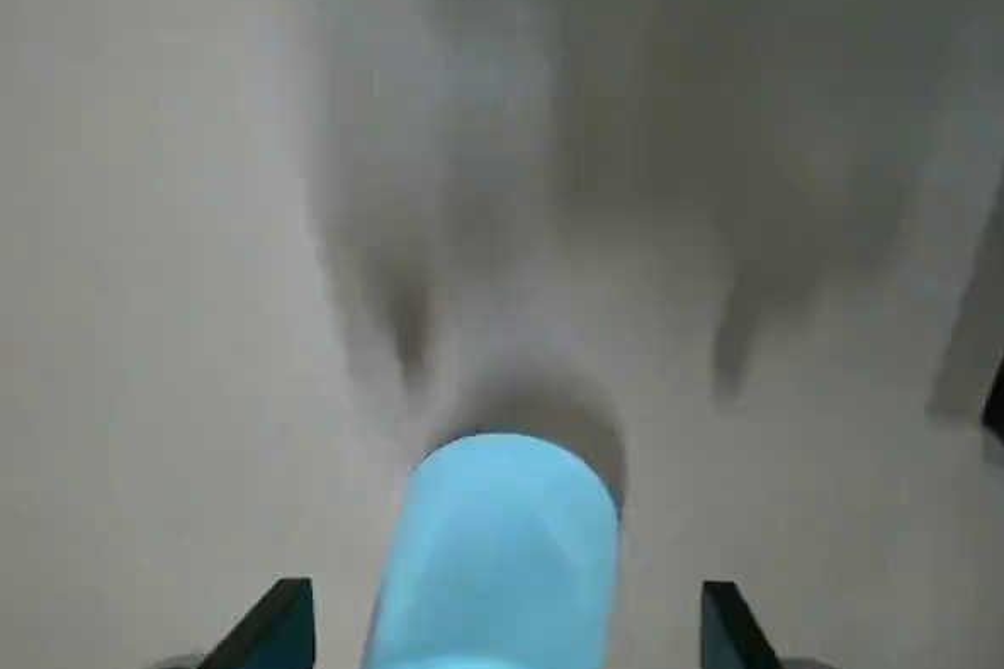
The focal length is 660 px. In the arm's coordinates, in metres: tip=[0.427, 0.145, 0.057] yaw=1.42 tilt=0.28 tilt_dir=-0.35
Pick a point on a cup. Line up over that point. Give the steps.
Cup: at (493, 590)
Spot straight below the gripper: (511, 591)
Error right in the image: about -0.003 m
Error up in the image: about 0.003 m
Image right, in the arm's axes = (cos(yaw), sin(yaw)) = (cos(1.42), sin(1.42)) = (0.150, 0.989)
Image up, in the arm's axes = (-sin(yaw), cos(yaw)) = (-0.989, 0.150)
Move = error right * image right + error up * image up = -0.003 * (0.150, 0.989) + 0.003 * (-0.989, 0.150) = (-0.003, -0.003) m
New position = tip + move = (0.427, 0.145) + (-0.003, -0.003) = (0.424, 0.142) m
Distance to move = sqrt((-0.003)^2 + (-0.003)^2) = 0.004 m
Lined up before moving (within 0.02 m)? 0.004 < 0.02, so yes
